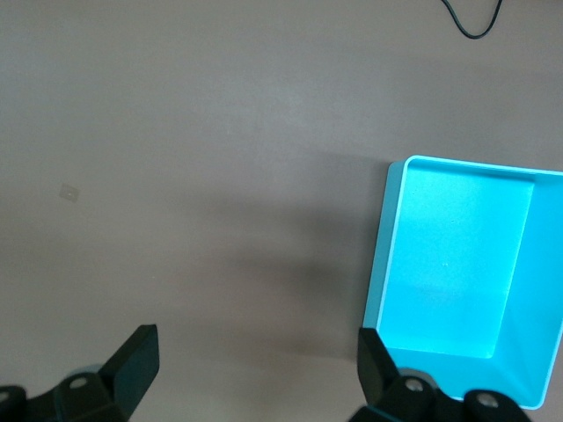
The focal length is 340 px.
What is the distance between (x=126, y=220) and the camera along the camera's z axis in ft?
1.75

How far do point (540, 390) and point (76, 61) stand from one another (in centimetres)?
80.8

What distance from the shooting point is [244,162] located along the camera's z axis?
51.6cm

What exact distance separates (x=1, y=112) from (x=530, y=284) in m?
0.84

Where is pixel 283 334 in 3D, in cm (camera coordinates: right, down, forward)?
(0.0, 20.2, 56.1)

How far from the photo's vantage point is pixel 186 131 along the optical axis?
0.51 meters

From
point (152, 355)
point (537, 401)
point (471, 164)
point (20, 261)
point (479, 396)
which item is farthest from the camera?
point (20, 261)

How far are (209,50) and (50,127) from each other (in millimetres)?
270

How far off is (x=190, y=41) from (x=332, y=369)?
0.56m

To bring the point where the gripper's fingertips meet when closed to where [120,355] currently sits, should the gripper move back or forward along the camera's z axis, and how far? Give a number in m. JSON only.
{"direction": "back", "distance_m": 0.041}

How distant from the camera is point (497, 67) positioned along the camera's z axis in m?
0.48

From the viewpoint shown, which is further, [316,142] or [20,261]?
[20,261]

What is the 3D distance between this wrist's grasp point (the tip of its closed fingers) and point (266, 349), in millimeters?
436

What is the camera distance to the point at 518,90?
1.606 feet

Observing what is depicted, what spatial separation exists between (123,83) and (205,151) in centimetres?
15.5

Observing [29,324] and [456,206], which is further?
[29,324]

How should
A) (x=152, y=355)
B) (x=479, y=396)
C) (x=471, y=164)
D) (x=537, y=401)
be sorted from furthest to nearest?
(x=537, y=401), (x=471, y=164), (x=152, y=355), (x=479, y=396)

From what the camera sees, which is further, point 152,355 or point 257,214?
point 257,214

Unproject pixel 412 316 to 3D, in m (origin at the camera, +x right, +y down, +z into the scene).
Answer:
(0.208, 0.168, 0.550)

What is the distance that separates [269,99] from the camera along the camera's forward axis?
0.50 meters

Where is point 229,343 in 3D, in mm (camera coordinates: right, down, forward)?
(-91, 218, 566)

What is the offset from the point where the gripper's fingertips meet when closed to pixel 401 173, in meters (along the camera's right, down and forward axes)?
(0.159, -0.109, 0.265)

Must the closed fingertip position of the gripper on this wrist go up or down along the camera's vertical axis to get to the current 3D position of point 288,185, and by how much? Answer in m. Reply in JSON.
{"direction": "up", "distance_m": 0.101}

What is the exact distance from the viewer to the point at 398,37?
0.48 meters

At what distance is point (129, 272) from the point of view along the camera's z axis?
1.801 feet

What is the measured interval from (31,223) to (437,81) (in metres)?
0.66

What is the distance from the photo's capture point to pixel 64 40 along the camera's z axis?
493 mm
